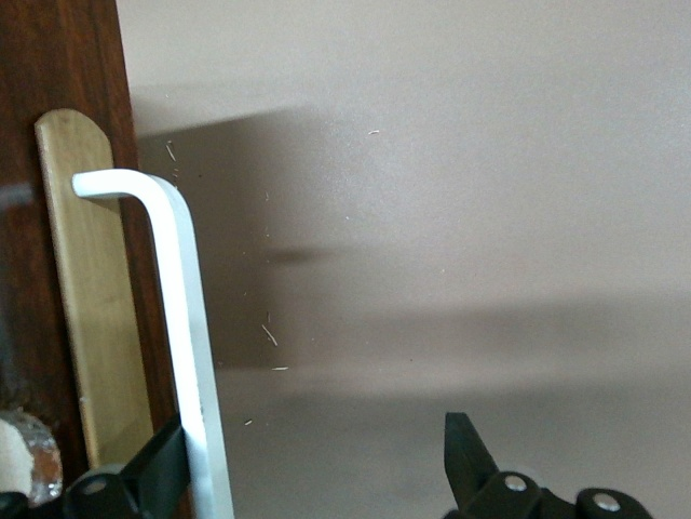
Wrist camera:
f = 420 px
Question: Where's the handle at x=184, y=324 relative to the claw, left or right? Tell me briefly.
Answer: With the gripper as reference, the handle at x=184, y=324 sits to the left.

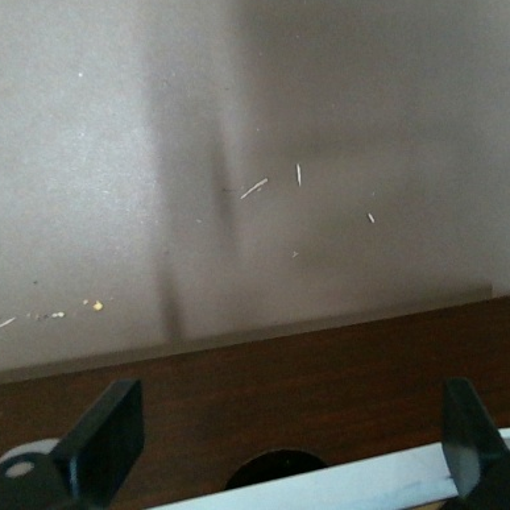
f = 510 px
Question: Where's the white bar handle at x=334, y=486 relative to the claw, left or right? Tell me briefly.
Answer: With the gripper as reference, the white bar handle at x=334, y=486 sits to the right.

